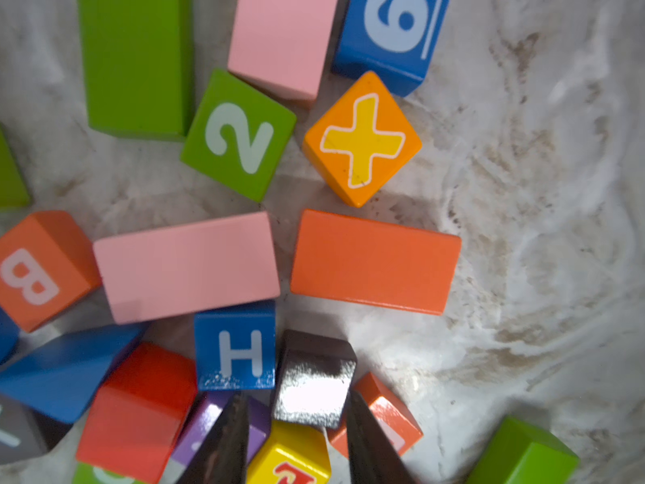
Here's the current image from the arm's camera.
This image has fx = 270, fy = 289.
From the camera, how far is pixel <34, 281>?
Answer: Approximately 0.084 m
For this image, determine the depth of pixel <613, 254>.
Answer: Approximately 0.133 m
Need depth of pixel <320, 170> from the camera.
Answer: Approximately 0.098 m
